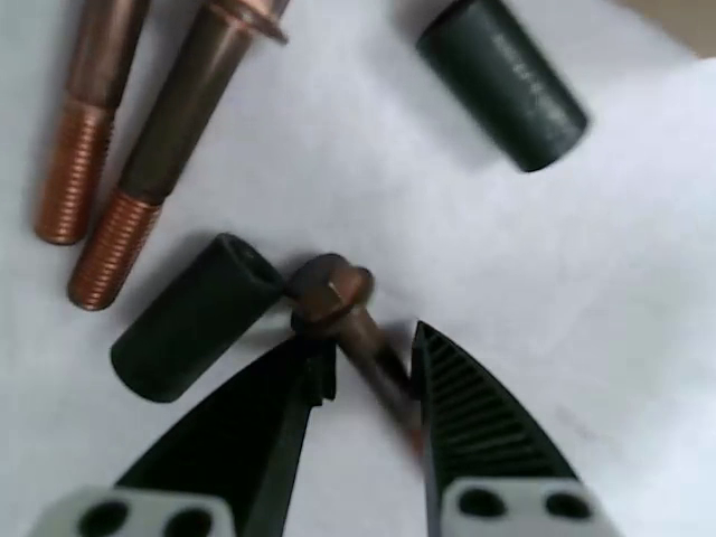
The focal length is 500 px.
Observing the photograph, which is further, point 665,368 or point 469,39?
point 665,368

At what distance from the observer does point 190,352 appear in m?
0.106

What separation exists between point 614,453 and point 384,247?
0.318ft

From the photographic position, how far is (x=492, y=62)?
95 millimetres

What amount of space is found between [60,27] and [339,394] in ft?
0.330

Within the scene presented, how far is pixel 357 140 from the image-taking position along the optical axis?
111 millimetres

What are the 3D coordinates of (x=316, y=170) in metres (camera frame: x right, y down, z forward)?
(-0.010, -0.022, 0.112)

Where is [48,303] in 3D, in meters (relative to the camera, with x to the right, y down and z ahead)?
(-0.069, 0.008, 0.113)

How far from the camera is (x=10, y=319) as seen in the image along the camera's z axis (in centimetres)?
11.3

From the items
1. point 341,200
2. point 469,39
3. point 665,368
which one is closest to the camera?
point 469,39

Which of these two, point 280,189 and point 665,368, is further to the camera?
point 665,368

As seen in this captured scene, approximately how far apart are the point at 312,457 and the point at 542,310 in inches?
2.84

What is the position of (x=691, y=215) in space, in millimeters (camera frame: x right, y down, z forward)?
(85, -13, 130)

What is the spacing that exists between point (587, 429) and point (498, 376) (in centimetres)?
3.5

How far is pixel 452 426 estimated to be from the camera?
0.094 m

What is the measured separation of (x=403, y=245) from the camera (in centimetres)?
12.0

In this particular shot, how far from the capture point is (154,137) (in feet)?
0.317

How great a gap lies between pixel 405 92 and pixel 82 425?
4.31 inches

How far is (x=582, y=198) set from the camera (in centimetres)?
12.3

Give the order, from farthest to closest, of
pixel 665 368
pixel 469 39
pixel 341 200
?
pixel 665 368
pixel 341 200
pixel 469 39

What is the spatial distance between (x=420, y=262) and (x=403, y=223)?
0.011 m

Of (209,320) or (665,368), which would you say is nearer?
(209,320)

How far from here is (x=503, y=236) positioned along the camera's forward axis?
123 mm
